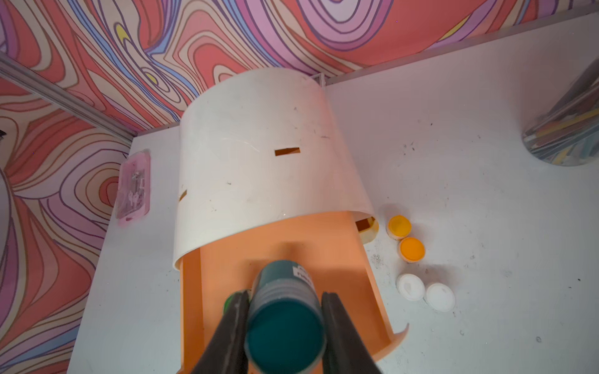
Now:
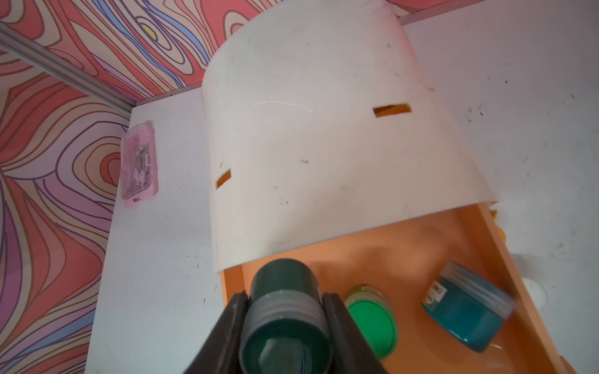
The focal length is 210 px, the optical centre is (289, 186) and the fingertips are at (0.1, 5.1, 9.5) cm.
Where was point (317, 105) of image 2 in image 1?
[243, 146]
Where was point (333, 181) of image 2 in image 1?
[244, 196]
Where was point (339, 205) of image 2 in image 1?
[244, 211]
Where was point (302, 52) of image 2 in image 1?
[240, 110]
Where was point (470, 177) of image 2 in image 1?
[332, 193]
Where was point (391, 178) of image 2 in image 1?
[279, 194]
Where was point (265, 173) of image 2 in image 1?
[206, 191]
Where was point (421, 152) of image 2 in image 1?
[302, 178]
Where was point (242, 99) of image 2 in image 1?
[200, 140]
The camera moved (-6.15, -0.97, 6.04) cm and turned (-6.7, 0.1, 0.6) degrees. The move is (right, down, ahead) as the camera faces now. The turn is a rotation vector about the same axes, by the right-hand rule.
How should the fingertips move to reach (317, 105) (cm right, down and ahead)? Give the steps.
Match in image 1: (243, 146)
Lens distortion: small
Without the rotation = (243, 146) rotated by (6.7, -0.1, -0.6) degrees = (241, 120)
Disparity in x = 241 - 317 = -76 px
Pixels from centre = 241 - 289 = -48 px
Depth = (focal length · move right - pixels from centre · move ahead) / disparity = (210 · (-6.15) - (-48) · 6.04) / (-76) = (-1291.5 - (-289.92)) / (-76) = -1001.58 / (-76) = 13.2 cm
Right of the camera ≈ 1.8 cm
Down from the camera ≈ -4.8 cm
From the fingertips = (right, down, depth) - fingertips = (1.8, -4.8, 13.2) - (0.1, 5.1, 9.5) = (1.7, -9.9, 3.7) cm
Between the fingers? no
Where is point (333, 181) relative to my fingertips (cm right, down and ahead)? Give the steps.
Match in image 1: (244, 196)
Lens distortion: small
Without the rotation = (244, 196) rotated by (6.7, -0.1, -0.6) degrees = (244, 172)
Disparity in x = 244 - 333 = -89 px
Pixels from centre = 244 - 289 = -45 px
Depth = (focal length · move right - pixels from centre · move ahead) / disparity = (210 · (-6.15) - (-45) · 6.04) / (-89) = (-1291.5 - (-271.8)) / (-89) = -1019.7 / (-89) = 11.5 cm
Right of the camera = (x - centre x) · depth / focal length = (333 - 289) · 11.5 / 210 = 2.4 cm
Down from the camera = (y - centre y) · depth / focal length = (181 - 186) · 11.5 / 210 = -0.3 cm
From the fingertips = (right, down, depth) - fingertips = (2.4, -0.3, 11.5) - (0.1, 5.1, 9.5) = (2.3, -5.4, 2.0) cm
Between the fingers? no
